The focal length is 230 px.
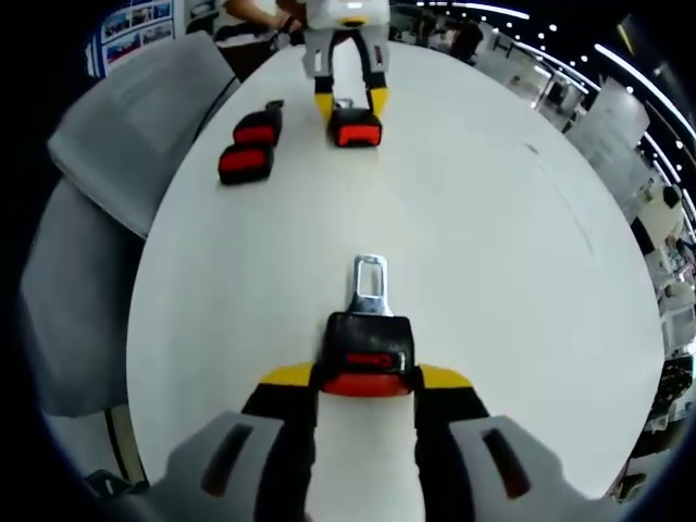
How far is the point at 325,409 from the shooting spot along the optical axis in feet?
0.39

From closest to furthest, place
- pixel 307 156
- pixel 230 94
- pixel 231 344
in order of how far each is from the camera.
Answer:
pixel 231 344
pixel 307 156
pixel 230 94

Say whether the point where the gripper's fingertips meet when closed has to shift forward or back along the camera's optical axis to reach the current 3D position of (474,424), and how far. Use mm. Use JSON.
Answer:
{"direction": "back", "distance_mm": 73}

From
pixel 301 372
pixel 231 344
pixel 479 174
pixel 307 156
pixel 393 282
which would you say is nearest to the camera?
pixel 301 372

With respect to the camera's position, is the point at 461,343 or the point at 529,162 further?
the point at 529,162

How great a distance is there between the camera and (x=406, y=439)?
111 mm

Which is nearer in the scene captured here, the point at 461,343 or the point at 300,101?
the point at 461,343

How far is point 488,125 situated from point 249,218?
0.47 m

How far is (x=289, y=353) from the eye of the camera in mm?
131

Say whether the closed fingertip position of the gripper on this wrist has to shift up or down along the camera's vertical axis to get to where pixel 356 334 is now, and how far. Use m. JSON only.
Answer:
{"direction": "up", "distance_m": 0.026}

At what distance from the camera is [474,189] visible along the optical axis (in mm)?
222

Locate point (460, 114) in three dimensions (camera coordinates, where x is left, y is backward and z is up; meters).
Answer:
(-0.203, -0.339, 0.291)

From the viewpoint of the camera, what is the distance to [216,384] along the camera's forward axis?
0.11 m

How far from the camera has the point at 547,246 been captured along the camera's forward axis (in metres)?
0.20

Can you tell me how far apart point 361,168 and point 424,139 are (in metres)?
0.12

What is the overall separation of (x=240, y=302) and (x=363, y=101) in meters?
0.35

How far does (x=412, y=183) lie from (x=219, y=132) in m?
0.27

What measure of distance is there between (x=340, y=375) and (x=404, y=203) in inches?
5.99

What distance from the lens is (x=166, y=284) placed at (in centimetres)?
14.0

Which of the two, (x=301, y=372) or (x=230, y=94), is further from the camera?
(x=230, y=94)

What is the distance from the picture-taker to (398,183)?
21.0 cm

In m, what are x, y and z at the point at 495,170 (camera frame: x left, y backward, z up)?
(-0.193, -0.253, 0.131)

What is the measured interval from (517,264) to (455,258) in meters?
0.07

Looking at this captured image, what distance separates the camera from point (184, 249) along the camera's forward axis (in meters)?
0.15

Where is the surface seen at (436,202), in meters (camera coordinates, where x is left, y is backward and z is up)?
(-0.078, -0.203, 0.060)

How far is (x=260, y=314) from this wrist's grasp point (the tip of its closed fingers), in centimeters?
7.4

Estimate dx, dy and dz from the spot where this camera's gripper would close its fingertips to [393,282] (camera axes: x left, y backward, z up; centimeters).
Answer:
(-2.3, -3.5, 5.0)
